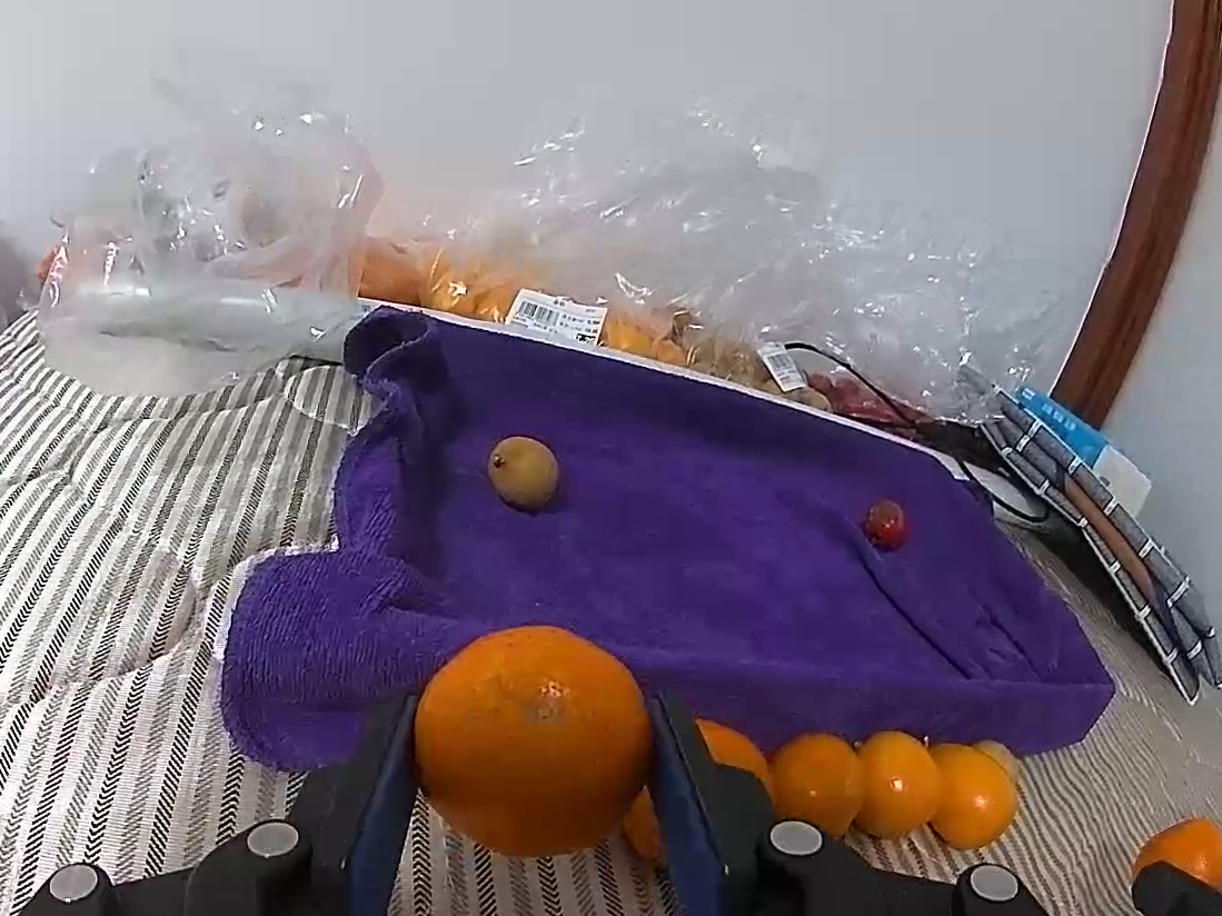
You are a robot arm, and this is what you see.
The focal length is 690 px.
How wide must the gripper open to fit around the small brownish fruit at (525,474)?
0.028 metres
Estimate depth: the small red fruit at (886,524).
0.320 metres
Now determine: the orange or the small brownish fruit at (525,474), which is farther from the camera?
the small brownish fruit
